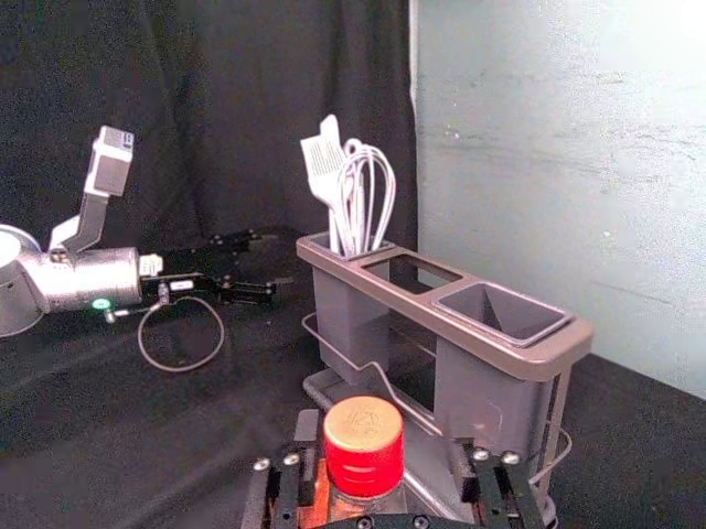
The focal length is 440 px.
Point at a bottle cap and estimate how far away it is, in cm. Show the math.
Pixel: (364, 443)
Edges: (363, 396), (363, 496)
Span in the image = 496 − 396 = 100 px
Physical span ≈ 3.5 cm
Depth = focal length × physical span ÷ span in the image = 440 × 3.5 ÷ 100 = 15.4 cm
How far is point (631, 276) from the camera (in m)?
0.704
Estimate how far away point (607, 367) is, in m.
0.459
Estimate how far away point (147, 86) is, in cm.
73.3
